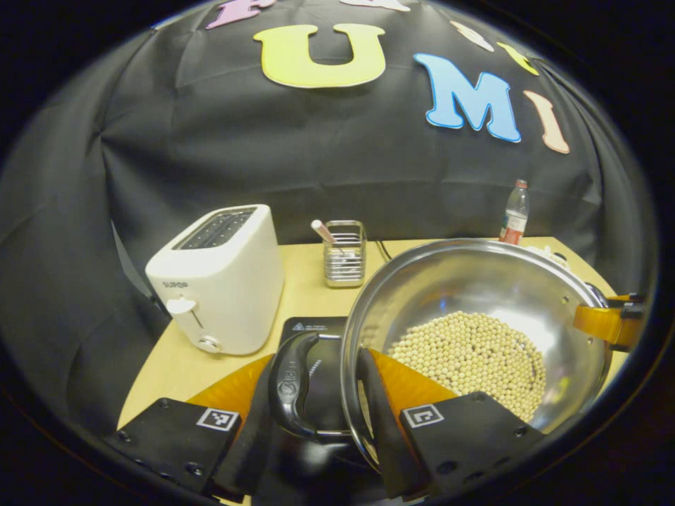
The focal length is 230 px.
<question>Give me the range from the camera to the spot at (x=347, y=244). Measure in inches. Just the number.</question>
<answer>16.4</answer>
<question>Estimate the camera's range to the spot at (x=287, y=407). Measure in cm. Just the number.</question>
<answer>8.6</answer>
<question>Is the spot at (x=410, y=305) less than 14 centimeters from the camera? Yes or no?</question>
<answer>no</answer>
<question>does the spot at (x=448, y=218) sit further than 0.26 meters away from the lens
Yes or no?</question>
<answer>yes</answer>
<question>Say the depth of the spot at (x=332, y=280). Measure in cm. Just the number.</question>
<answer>43.1</answer>
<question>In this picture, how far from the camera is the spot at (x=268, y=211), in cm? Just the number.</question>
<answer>36.4</answer>
